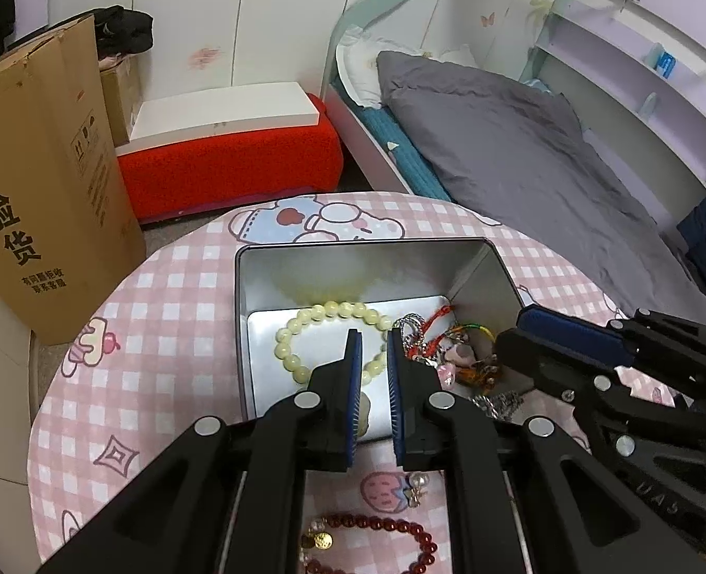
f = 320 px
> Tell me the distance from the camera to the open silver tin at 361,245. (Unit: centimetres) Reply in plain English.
The open silver tin at 361,245 has a depth from the camera of 16 cm.
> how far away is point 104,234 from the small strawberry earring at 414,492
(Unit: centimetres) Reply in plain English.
In the real scene, the small strawberry earring at 414,492 and point 104,234 are separated by 79 cm, point to point.
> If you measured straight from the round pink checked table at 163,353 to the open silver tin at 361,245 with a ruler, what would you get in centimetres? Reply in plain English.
Measured point to point, the round pink checked table at 163,353 and the open silver tin at 361,245 are 14 cm apart.
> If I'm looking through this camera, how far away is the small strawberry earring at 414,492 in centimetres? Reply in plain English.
The image puts the small strawberry earring at 414,492 at a depth of 15 cm.
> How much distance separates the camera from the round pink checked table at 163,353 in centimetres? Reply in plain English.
The range from the camera to the round pink checked table at 163,353 is 17 cm.
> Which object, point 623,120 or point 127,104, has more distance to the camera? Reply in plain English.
Of point 623,120 and point 127,104, the one sitting further away is point 623,120.
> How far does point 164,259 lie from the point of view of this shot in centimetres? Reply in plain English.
The estimated depth of point 164,259 from the camera is 21 cm.
